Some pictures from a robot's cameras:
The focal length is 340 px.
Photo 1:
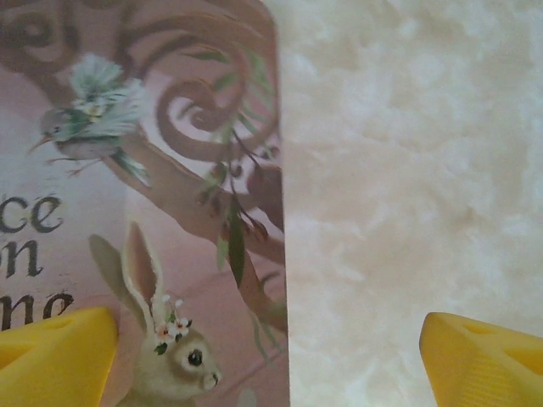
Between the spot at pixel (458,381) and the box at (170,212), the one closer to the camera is the spot at pixel (458,381).
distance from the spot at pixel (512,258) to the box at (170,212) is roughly 22 centimeters
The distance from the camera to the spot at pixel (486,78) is 23 centimeters.
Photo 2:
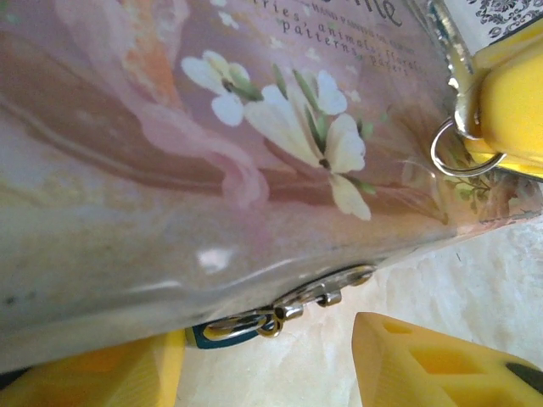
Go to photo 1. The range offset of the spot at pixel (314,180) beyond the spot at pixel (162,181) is 9 centimeters.
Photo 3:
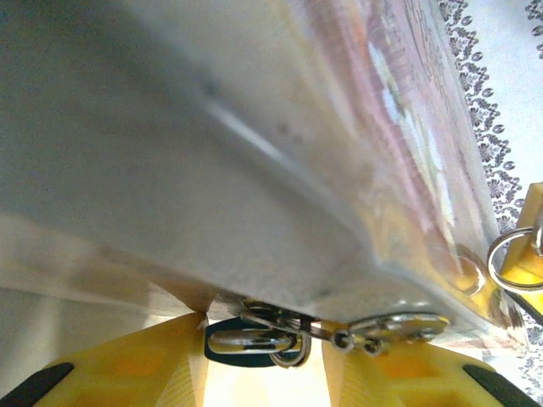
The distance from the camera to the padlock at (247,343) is 9 centimeters.
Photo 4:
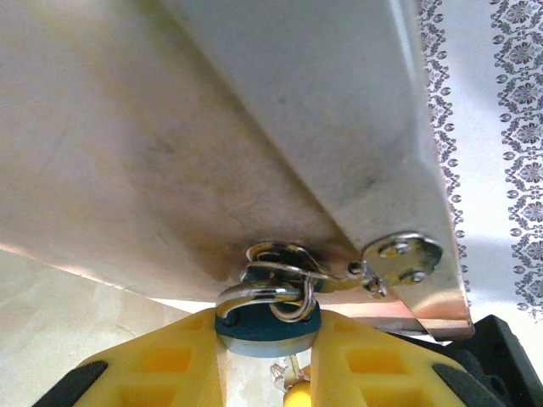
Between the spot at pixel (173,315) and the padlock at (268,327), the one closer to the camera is the padlock at (268,327).
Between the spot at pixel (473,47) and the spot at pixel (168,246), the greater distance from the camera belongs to the spot at pixel (473,47).
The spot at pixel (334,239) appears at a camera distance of 6 centimeters.
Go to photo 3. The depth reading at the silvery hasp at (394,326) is 7 centimeters.
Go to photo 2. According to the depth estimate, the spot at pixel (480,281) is 26 centimeters from the camera.
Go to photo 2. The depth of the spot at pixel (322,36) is 7 centimeters.
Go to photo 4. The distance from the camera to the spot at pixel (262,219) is 6 centimeters.
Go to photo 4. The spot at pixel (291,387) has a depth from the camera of 11 centimeters.
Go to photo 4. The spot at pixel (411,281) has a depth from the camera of 6 centimeters.
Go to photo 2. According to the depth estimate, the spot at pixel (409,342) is 7 centimeters from the camera.
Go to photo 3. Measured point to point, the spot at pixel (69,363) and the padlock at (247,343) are 4 centimeters apart.
